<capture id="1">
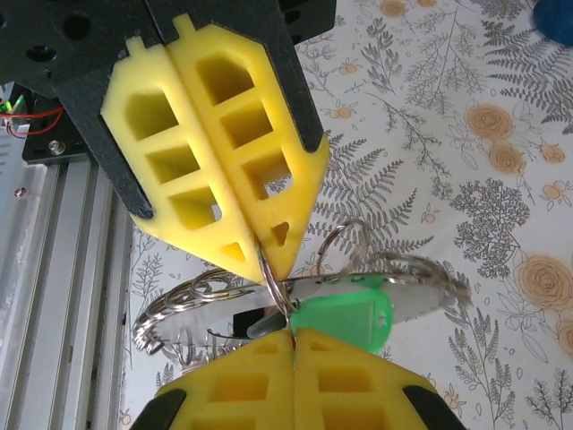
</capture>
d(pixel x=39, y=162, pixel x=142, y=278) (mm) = 160
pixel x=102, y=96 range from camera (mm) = 77
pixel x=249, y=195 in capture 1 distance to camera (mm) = 85
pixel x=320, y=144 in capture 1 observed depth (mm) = 84
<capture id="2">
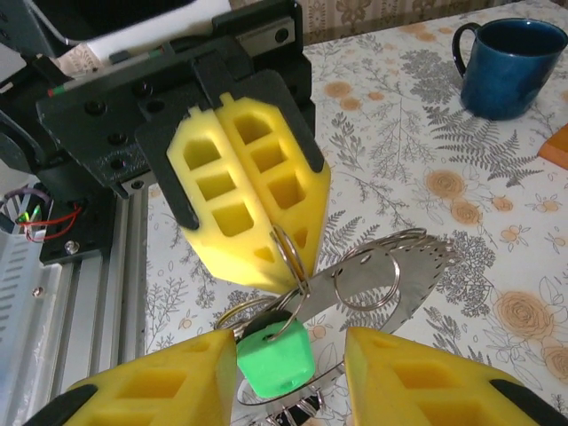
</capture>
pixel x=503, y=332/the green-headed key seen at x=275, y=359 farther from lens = pixel x=503, y=332
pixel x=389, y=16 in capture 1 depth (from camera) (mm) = 382
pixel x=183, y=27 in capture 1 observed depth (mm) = 74
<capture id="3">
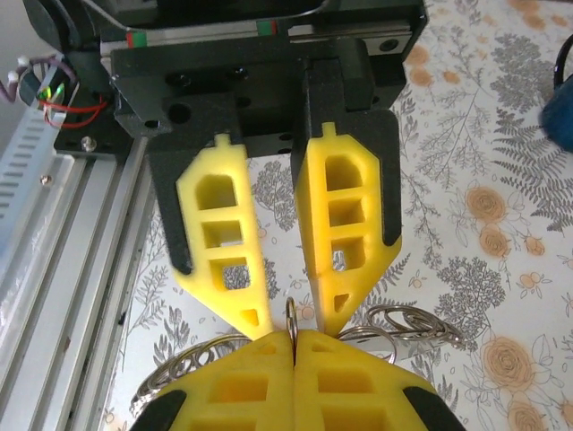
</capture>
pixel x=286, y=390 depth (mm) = 63
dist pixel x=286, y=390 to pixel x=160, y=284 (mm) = 254
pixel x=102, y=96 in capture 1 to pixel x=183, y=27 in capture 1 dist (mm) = 24
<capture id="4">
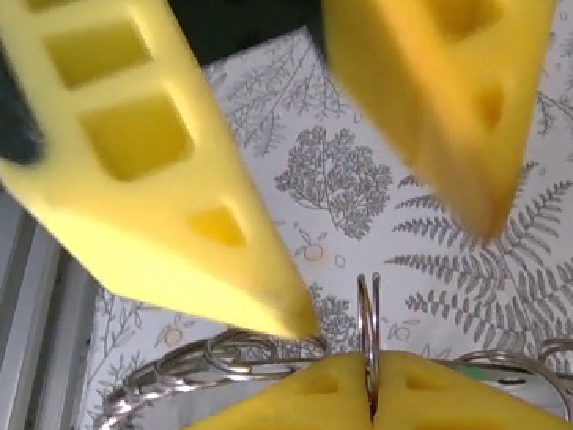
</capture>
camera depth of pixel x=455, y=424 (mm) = 72
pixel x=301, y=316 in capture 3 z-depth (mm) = 286
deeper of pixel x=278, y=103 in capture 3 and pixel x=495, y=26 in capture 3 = pixel x=495, y=26 in capture 3
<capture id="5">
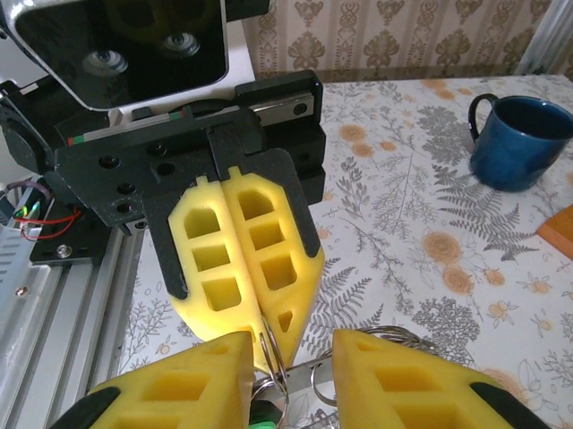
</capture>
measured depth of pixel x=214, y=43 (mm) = 96
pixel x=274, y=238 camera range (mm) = 120
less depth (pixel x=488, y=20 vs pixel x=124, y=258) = pixel x=124, y=258
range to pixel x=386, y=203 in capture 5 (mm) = 418
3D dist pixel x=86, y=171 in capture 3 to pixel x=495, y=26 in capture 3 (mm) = 544
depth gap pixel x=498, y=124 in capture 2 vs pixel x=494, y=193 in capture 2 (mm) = 63
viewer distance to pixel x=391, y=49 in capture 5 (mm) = 653
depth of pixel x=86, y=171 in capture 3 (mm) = 337
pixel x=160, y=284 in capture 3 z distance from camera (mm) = 291
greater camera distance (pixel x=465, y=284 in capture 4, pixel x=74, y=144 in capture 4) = pixel x=465, y=284 in capture 4
